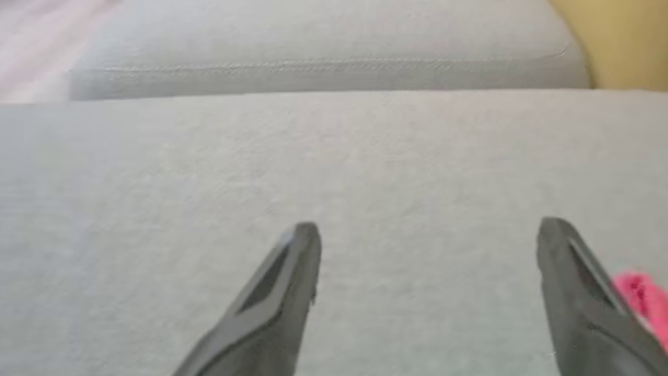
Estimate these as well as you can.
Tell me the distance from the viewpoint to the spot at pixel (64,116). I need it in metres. Roughly 0.38 m from the viewpoint.
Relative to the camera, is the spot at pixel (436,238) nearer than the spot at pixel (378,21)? Yes.
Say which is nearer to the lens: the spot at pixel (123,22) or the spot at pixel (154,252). I'd say the spot at pixel (154,252).
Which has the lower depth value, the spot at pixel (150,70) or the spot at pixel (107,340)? The spot at pixel (107,340) is in front.
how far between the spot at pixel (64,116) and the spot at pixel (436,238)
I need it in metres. roughly 0.27 m
